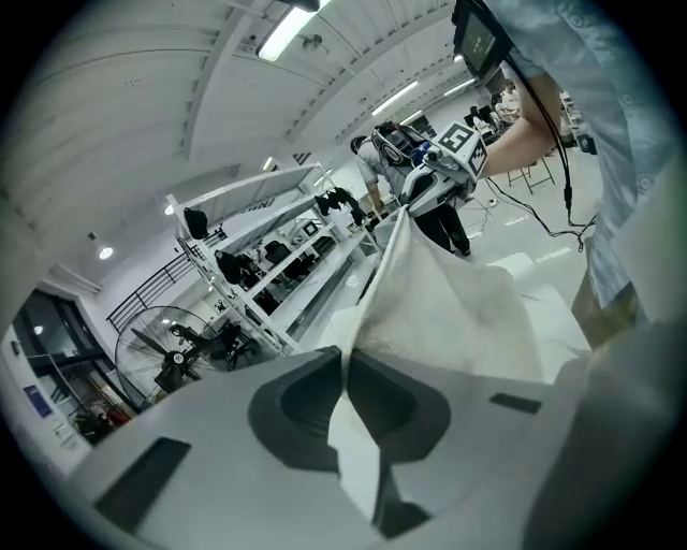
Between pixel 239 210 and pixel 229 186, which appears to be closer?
pixel 229 186

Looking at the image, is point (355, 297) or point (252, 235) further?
point (355, 297)

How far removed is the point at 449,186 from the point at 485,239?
74.78 inches

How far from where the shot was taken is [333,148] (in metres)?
4.00

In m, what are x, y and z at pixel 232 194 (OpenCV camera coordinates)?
(-1.037, -0.715, 1.269)

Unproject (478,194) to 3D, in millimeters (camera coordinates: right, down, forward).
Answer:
(2418, -1361, 2239)

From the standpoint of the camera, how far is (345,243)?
258.7 cm

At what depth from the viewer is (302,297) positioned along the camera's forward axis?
1.56m

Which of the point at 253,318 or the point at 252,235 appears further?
the point at 253,318

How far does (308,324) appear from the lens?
203.1 cm

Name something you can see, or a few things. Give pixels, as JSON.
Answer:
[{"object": "cloth", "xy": [451, 306]}]

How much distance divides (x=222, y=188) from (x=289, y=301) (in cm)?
127.2

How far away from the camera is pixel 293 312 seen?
134.6 centimetres

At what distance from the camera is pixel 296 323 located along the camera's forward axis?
82.65 inches

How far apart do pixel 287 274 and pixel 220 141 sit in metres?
2.41

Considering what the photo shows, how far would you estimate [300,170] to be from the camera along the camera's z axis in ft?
6.14

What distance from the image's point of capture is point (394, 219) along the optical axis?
5.548 ft

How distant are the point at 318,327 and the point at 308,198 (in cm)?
153.5
